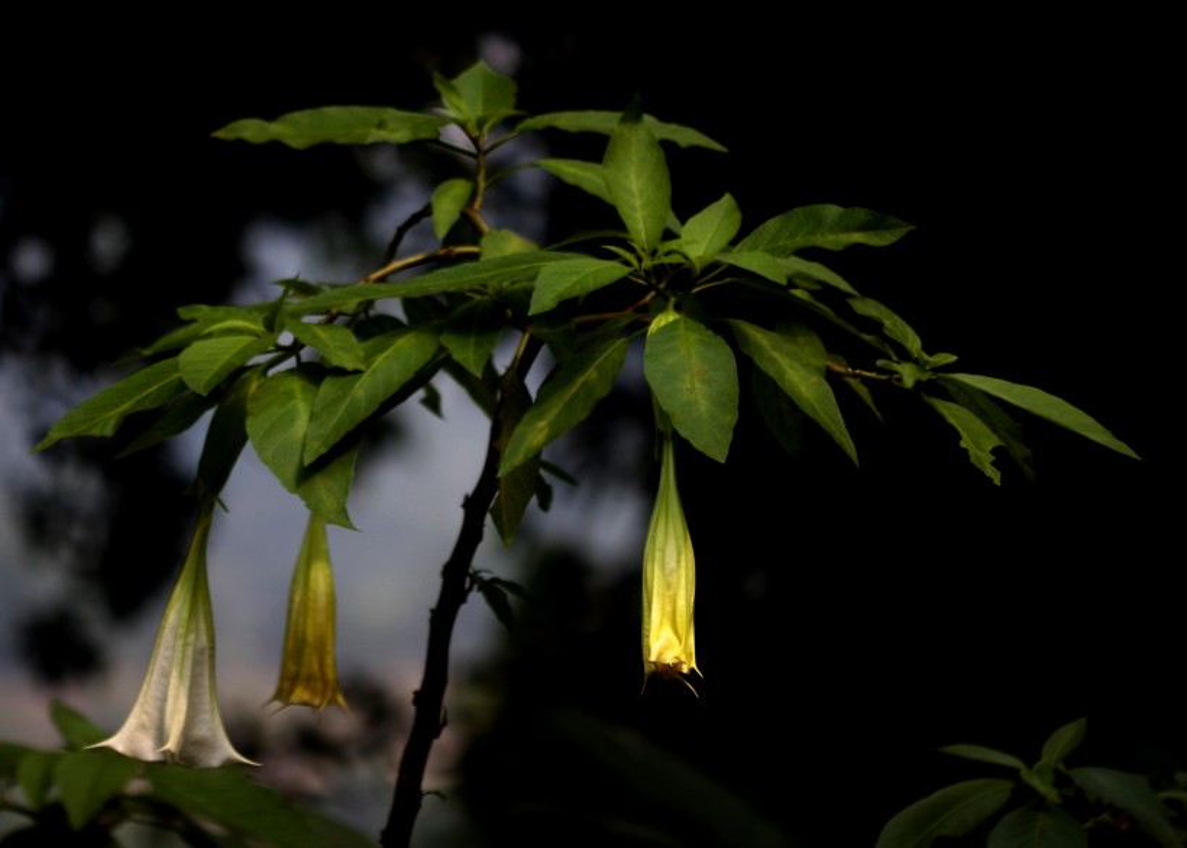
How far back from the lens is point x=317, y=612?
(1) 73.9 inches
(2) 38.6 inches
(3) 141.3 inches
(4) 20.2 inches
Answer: 1
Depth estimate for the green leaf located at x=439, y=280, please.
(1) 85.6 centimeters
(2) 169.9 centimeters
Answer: 2
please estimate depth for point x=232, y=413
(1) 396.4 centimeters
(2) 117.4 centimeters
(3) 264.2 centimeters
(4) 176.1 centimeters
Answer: 4
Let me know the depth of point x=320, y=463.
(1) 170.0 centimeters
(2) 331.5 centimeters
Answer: 1
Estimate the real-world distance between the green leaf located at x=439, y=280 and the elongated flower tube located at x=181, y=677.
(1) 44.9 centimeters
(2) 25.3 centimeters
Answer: 1
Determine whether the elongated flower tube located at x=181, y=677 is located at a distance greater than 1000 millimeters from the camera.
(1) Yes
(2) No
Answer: 1
